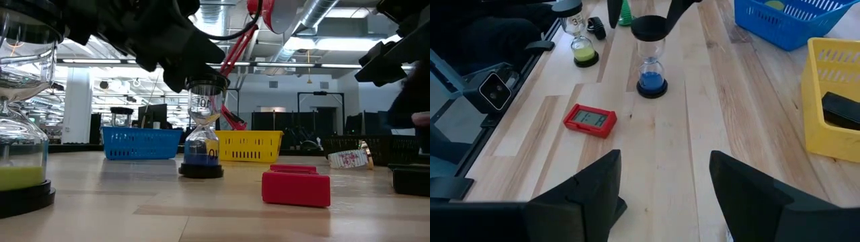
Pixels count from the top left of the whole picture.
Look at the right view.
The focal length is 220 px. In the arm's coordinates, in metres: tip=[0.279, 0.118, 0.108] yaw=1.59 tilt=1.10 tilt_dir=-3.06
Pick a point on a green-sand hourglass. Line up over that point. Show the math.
Green-sand hourglass: pixel (580, 41)
Where the gripper would land: (672, 232)
Offset right in the image: about -0.130 m
Offset up in the image: about 0.291 m
Image right, in the arm's axes = (cos(yaw), sin(yaw)) = (cos(1.59), sin(1.59)) = (-0.019, 1.000)
Image up, in the arm's axes = (-sin(yaw), cos(yaw)) = (-1.000, -0.019)
Move = offset right * image right + offset up * image up = -0.130 * (-0.019, 1.000) + 0.291 * (-1.000, -0.019) = (-0.289, -0.136) m
Goal = tip + move = (0.279, 0.118) + (-0.289, -0.136) = (-0.010, -0.018) m
Length of the move = sqrt((-0.289)^2 + (-0.136)^2) = 0.319 m
Lined up already (within 0.02 m)? 0.319 >= 0.02, so no
